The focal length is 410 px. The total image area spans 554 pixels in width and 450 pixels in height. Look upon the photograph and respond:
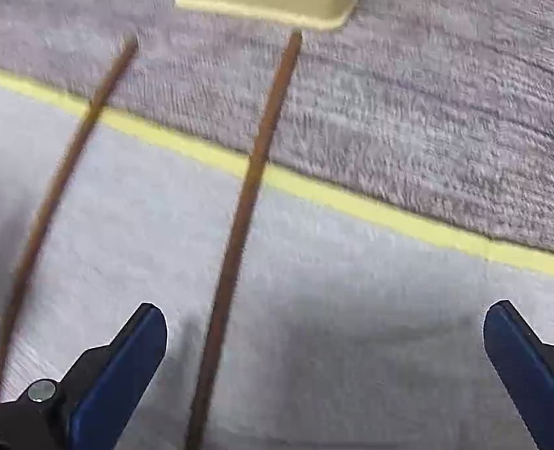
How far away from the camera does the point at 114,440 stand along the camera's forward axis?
0.080 m

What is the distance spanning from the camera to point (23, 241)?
0.526ft

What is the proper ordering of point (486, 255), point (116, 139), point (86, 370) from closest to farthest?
point (86, 370) < point (486, 255) < point (116, 139)

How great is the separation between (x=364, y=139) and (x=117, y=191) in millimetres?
118

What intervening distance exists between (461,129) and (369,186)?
2.64 inches

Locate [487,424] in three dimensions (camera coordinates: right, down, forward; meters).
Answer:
(0.069, 0.070, 0.113)

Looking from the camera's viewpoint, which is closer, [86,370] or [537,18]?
[86,370]

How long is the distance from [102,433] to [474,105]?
0.226 meters

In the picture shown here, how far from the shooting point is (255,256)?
0.156 metres

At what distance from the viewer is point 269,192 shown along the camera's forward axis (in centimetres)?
17.3

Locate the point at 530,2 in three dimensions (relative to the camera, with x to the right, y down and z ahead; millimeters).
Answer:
(238, -211, 286)

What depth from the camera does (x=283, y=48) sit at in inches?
9.12

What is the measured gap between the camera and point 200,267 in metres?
0.154

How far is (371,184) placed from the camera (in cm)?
17.3

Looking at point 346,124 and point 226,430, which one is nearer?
point 226,430

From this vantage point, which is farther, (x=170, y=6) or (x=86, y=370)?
(x=170, y=6)

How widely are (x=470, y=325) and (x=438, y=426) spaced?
0.132 feet

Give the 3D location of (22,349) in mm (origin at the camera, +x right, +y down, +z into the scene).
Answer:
(-103, 51, 133)

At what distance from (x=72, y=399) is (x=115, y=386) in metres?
0.015

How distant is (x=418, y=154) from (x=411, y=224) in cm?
4.1

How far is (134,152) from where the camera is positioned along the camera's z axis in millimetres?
188

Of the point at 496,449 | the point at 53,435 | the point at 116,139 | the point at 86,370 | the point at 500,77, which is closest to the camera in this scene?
the point at 53,435

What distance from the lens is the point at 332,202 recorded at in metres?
0.169
